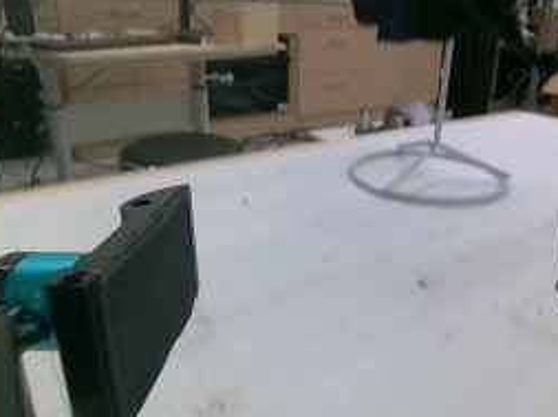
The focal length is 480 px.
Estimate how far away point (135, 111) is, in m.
1.83
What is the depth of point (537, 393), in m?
0.18
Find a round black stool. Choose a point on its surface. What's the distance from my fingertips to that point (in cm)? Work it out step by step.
Where the fingertips would meet: pixel (371, 223), depth ~ 11.4 cm
Round black stool: pixel (166, 148), depth ~ 121.6 cm
Forward = object depth - fingertip depth = 121.6 - 11.4 = 110.2 cm
Right of the fingertips ~ -42.8 cm
Down from the fingertips ~ -11.6 cm
Distance = sqrt(forward**2 + right**2 + down**2) = sqrt(110.2**2 + (-42.8)**2 + (-11.6)**2) = 118.8 cm
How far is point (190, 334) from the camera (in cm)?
21.0
